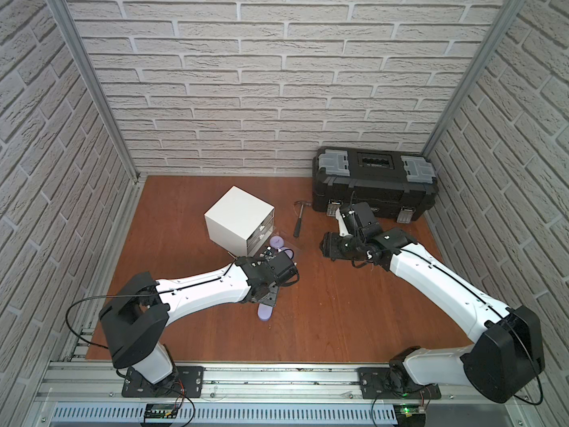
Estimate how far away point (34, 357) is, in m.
0.72
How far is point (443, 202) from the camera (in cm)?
107.1
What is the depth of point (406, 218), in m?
1.04
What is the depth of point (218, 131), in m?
1.10
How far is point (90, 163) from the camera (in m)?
0.95
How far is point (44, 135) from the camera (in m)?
0.74
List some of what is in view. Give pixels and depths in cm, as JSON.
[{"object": "black plastic toolbox", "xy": [348, 180], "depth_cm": 98.0}, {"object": "steel claw hammer", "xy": [302, 204], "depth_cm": 112.0}]
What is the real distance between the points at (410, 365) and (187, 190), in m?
0.92
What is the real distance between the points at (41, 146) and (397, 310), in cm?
107.5
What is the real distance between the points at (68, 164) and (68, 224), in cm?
17.3
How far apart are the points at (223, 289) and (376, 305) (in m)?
0.57
